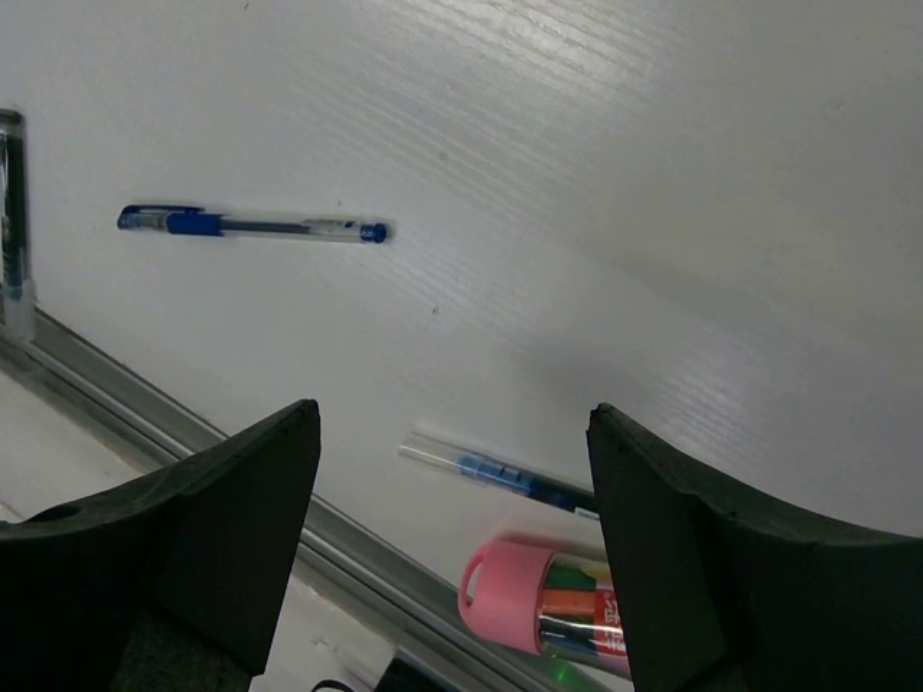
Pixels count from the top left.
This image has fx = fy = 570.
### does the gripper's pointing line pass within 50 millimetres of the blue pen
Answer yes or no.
no

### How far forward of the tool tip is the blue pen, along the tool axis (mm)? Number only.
120

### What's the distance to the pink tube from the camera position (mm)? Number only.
227

